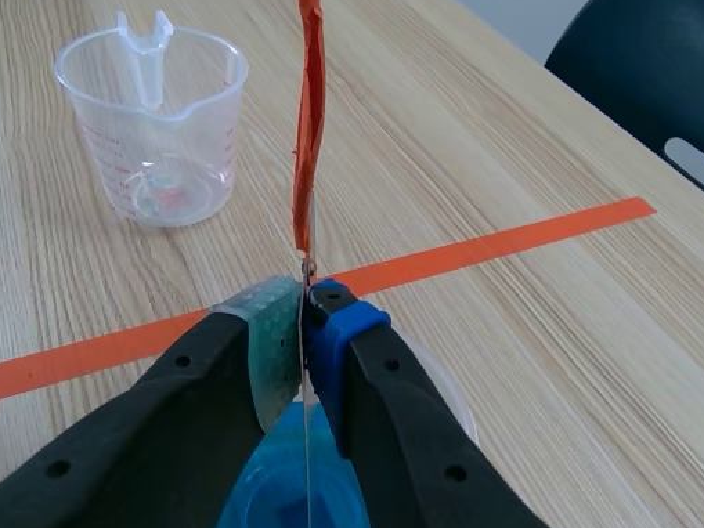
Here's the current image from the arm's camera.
### Let me know the depth of point (202,380).
The depth is 0.086 metres.

### I need the actual distance from point (414,120) to point (630,344), not the on-screen one.
Looks like 0.239 metres.

### Give me the direct distance from point (165,261) to point (180,105).
The distance is about 0.098 metres.

### Point (630,344) or point (414,120), farther from camera?
Point (414,120) is the more distant one.

